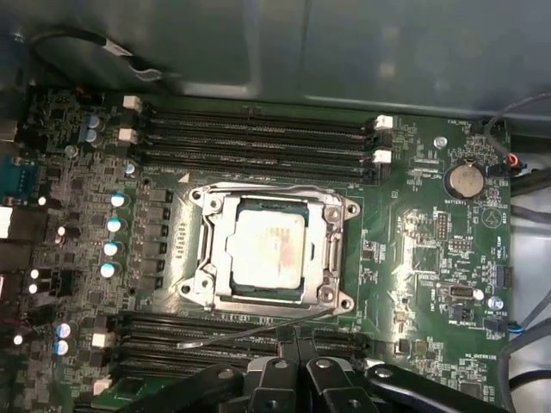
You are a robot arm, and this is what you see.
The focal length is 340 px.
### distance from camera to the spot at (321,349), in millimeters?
Around 190 millimeters.

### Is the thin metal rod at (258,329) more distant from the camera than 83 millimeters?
yes

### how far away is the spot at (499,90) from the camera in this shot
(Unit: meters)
Roughly 0.179 meters.

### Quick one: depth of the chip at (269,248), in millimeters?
About 195 millimeters from the camera.

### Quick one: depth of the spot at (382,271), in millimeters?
The depth is 201 millimeters.

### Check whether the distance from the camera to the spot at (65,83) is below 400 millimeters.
yes

